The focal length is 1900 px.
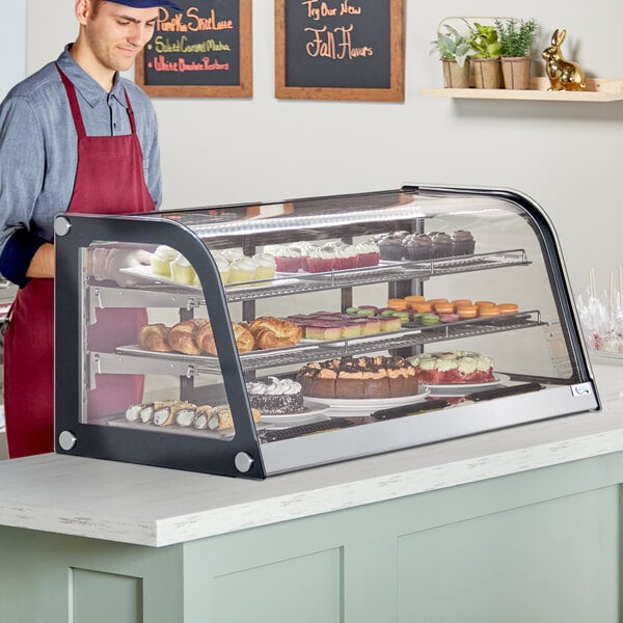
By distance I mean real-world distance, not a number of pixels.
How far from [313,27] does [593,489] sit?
3.99 m

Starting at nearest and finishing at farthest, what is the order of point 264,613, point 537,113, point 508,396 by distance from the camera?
point 264,613, point 508,396, point 537,113

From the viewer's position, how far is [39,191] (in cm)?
386

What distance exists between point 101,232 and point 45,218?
700 mm

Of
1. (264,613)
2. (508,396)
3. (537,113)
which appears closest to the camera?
(264,613)

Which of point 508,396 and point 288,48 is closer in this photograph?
point 508,396

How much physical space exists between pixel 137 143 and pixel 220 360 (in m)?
1.15

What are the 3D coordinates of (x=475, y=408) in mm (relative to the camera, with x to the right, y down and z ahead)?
(310, 184, 3598)

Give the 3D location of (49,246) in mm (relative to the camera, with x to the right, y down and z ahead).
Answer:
(-521, -129, 3774)

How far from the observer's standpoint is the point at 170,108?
26.6 feet

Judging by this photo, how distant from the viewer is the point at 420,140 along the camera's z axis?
6.99 m

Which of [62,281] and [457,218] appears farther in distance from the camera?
[457,218]

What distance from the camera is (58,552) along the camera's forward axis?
301 centimetres

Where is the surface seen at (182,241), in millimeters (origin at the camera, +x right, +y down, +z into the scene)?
(-208, -113, 3060)

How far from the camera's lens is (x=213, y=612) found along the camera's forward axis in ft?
9.45

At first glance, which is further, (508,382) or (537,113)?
(537,113)

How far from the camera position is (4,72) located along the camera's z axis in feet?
29.1

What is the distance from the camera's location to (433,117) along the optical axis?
6.90 meters

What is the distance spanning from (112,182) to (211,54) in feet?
12.9

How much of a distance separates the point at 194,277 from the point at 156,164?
126 cm

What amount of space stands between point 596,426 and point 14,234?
4.00ft

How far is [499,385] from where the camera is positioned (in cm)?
379

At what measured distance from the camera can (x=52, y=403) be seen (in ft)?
12.8
